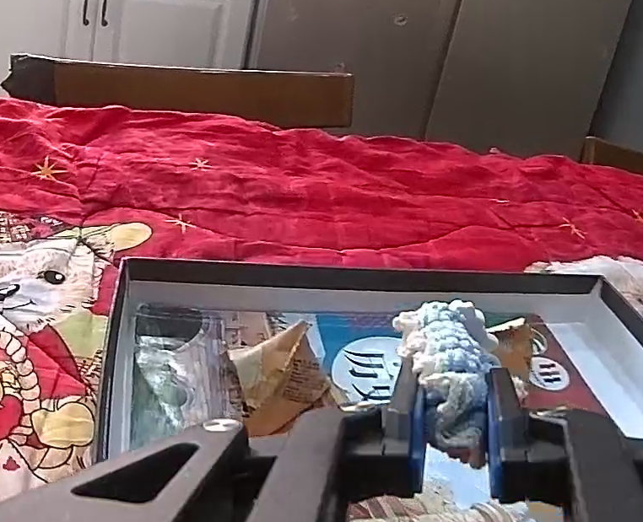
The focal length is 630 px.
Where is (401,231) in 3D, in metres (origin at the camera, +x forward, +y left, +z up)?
(0.494, -0.063, 0.023)

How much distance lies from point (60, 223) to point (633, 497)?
42.6 centimetres

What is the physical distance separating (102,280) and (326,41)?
1.132m

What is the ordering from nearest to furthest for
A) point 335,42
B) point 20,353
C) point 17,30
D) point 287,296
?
point 20,353
point 287,296
point 335,42
point 17,30

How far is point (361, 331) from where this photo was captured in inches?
14.44

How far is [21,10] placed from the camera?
5.130ft

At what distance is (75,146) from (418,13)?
3.508ft

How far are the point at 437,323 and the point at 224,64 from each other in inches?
67.08

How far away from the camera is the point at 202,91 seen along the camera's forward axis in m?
0.790

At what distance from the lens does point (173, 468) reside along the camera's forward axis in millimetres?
90

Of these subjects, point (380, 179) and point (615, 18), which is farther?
point (615, 18)

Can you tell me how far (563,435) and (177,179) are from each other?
1.462 ft

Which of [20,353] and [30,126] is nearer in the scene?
[20,353]

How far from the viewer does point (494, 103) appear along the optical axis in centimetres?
149.6

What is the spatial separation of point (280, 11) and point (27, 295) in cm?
114.6

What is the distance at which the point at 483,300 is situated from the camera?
397 millimetres

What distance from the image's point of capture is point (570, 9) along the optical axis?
1.390 meters

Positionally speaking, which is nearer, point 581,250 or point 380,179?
point 581,250

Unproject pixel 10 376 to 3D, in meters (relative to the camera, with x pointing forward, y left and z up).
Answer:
(0.288, 0.160, -0.059)

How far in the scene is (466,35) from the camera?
1403 millimetres

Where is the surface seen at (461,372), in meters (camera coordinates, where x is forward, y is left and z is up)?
(0.128, -0.029, -0.023)

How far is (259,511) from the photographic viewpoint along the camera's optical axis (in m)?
0.074

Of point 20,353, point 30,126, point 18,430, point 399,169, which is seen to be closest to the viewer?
point 18,430
